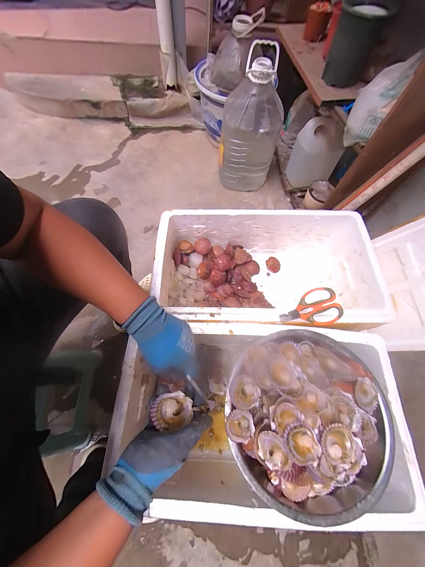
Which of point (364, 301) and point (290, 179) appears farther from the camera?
point (290, 179)

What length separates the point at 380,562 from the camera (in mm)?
577

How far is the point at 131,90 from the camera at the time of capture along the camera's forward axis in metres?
1.32

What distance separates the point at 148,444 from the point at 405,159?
3.067 feet

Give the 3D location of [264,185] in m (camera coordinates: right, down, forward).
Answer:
(0.291, -0.549, 1.158)

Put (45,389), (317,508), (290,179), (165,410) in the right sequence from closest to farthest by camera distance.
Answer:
(165,410)
(317,508)
(45,389)
(290,179)

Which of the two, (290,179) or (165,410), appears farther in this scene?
(290,179)

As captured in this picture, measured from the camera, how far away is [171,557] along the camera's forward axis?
0.57m

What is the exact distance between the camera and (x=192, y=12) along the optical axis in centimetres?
144.8

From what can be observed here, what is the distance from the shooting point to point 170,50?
3.853ft

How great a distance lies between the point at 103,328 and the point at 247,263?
634 millimetres

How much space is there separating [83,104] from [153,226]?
3.492 feet

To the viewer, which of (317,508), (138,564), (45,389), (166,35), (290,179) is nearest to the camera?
(317,508)

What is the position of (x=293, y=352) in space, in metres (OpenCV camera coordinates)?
(0.205, 0.175, 0.523)

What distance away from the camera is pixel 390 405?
19.70 inches

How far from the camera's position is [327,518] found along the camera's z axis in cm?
41.7

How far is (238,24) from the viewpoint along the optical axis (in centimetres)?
83.9

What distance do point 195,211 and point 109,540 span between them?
0.72 m

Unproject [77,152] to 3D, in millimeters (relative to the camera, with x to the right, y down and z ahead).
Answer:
(-814, -790, 1246)

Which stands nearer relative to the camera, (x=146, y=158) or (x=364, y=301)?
(x=364, y=301)

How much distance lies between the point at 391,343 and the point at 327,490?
0.49 metres

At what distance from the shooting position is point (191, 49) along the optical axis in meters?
1.26

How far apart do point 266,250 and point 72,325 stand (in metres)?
0.85
